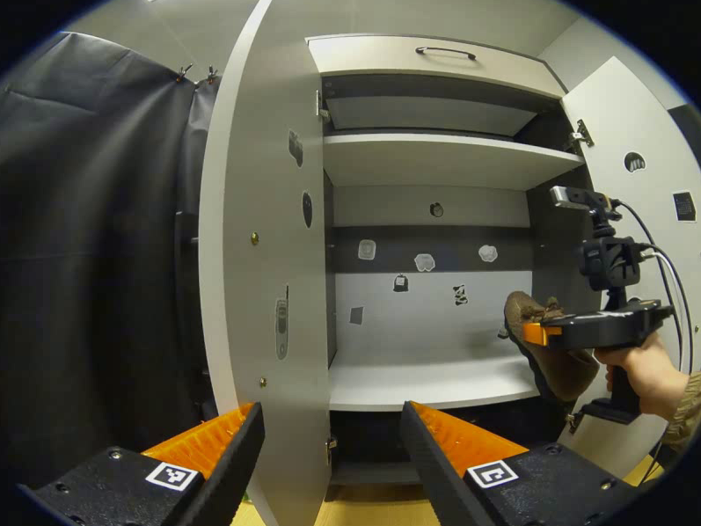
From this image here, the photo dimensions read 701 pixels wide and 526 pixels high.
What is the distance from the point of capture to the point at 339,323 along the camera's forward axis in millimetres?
657

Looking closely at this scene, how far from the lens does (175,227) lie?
25.52 inches

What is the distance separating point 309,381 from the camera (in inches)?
10.17

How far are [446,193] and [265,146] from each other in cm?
54.4

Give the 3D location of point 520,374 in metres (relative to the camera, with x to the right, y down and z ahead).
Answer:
(0.312, 0.219, 0.404)

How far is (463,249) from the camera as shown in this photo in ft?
2.03

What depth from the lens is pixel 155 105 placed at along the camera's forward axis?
53.9 centimetres

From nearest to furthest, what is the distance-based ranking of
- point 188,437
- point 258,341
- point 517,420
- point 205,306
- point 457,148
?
point 188,437 → point 205,306 → point 258,341 → point 457,148 → point 517,420

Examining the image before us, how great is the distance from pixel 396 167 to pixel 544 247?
1.286ft

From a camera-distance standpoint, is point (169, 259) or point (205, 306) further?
point (169, 259)

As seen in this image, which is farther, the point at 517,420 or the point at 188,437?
the point at 517,420

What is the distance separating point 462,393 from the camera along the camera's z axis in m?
0.36

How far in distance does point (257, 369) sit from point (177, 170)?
0.78 m

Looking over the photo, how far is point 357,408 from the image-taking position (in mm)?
356

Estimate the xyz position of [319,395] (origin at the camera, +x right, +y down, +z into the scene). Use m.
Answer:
(-0.035, 0.180, 0.301)

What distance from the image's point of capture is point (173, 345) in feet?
1.92

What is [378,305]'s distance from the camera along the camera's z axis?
2.119ft

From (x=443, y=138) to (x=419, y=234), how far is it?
0.29 meters

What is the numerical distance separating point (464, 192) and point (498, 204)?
0.09 m

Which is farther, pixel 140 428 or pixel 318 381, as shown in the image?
pixel 140 428

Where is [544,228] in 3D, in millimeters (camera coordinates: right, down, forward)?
(443, -98, 530)

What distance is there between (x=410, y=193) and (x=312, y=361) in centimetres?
49.8

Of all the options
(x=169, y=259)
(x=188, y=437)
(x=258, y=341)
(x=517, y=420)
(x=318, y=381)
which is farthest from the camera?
(x=169, y=259)
